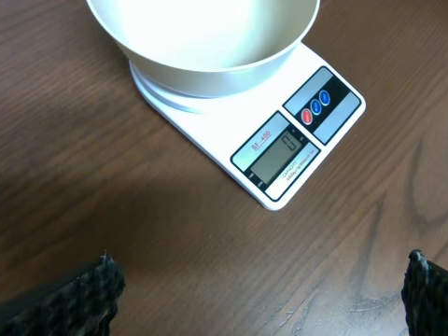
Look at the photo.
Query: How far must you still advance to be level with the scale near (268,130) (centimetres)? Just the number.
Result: 19.0
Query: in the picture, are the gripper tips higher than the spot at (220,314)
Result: yes
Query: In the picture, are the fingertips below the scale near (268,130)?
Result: yes
